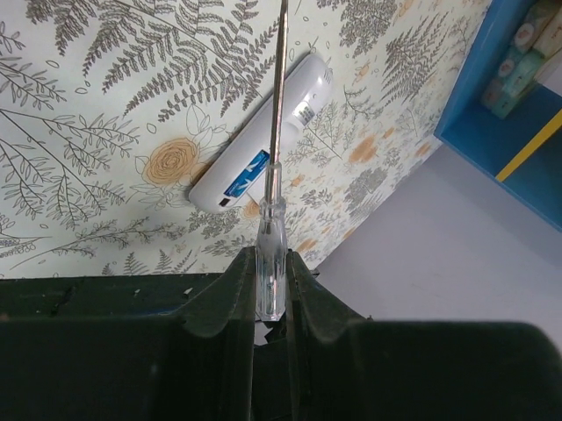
1. How much further from the lens than the point at [421, 390] is the point at [342, 154]?
391 mm, approximately.
2. How far is the point at [85, 252] located from the point at [105, 193]?
About 55 mm apart.
3. The point at [387, 211] and the point at [85, 252]: which of them is farther from the lens?
Looks like the point at [387, 211].
4. I'd like the distance from the camera to the point at [493, 65].
Close to 523 mm.
5. Q: distance between the point at [387, 211] and the point at [235, 311]?
Looks like 806 mm.
